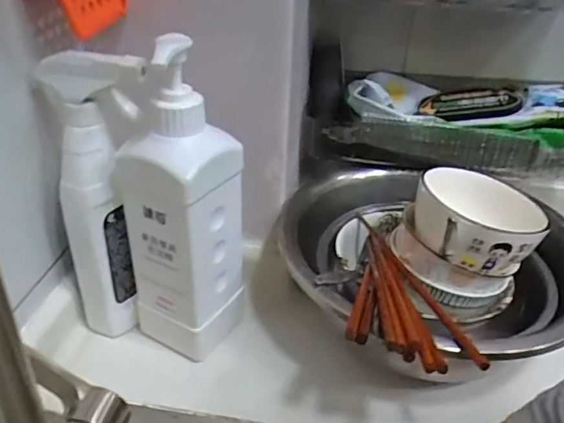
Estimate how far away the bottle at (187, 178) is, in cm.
43.9
